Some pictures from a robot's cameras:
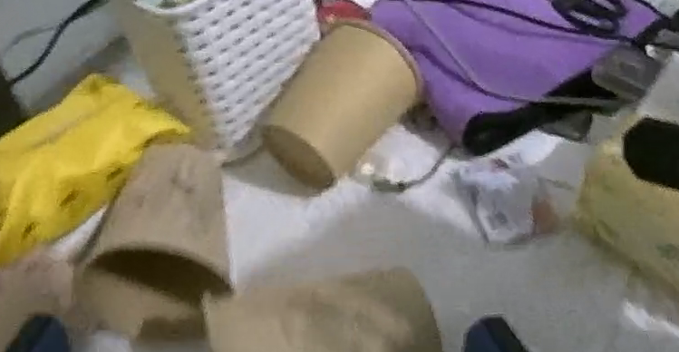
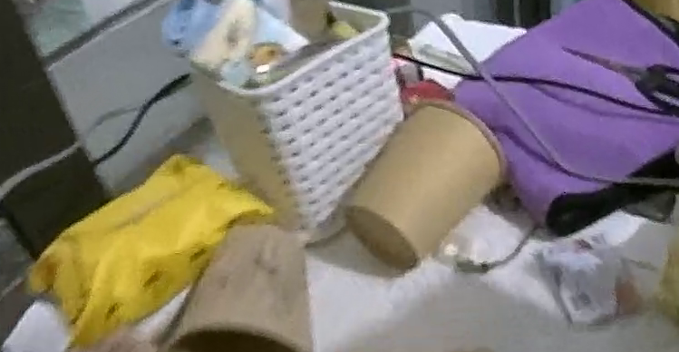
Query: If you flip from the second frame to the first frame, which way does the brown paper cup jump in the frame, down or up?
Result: up
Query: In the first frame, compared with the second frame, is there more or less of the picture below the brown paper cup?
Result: more
